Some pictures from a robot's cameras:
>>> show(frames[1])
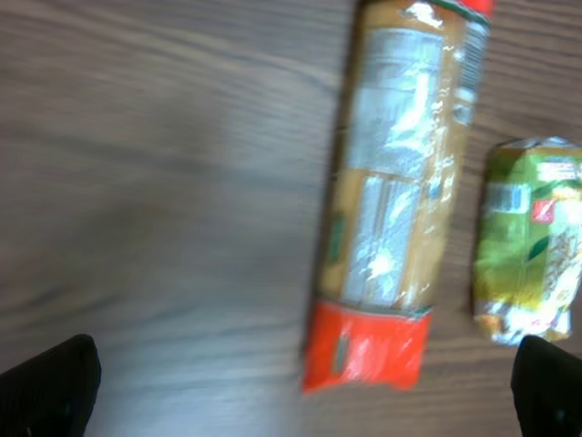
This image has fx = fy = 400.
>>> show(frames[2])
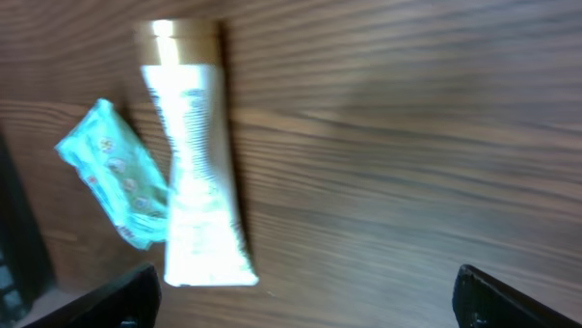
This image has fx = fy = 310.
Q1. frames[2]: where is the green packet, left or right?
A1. Left

